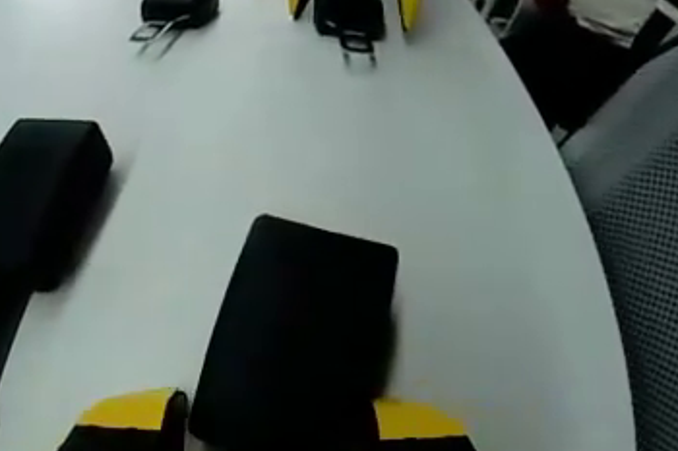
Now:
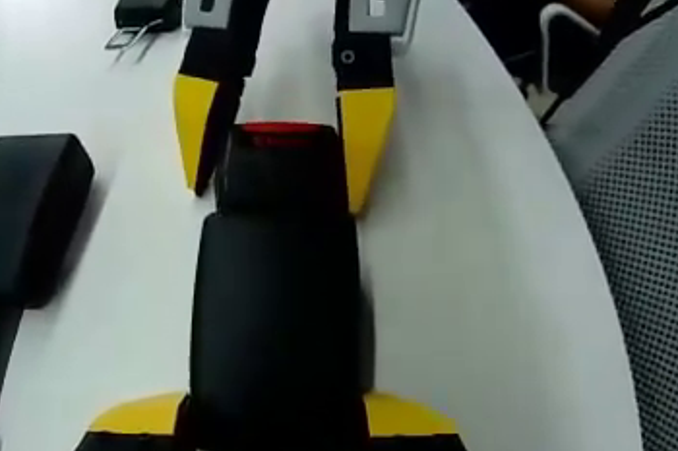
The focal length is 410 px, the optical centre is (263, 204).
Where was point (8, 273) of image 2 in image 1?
[20, 253]
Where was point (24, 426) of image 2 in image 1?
[23, 405]
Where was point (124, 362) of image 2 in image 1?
[131, 350]
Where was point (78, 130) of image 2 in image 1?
[99, 118]
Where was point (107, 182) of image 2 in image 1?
[125, 171]
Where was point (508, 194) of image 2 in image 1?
[521, 209]
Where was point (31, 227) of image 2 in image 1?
[47, 209]
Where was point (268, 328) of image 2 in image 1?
[279, 322]
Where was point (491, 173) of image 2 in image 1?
[505, 187]
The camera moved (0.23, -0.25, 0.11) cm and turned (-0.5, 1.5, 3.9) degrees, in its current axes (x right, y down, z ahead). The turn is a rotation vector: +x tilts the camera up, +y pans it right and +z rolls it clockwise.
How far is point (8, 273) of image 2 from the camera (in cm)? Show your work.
Same point in image 1: (20, 253)
Lens distortion: too large to triangulate
Depth ≈ 13.0 cm
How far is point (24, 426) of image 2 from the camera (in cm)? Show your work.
Same point in image 1: (23, 405)
Lens distortion: too large to triangulate
Depth ≈ 11.2 cm
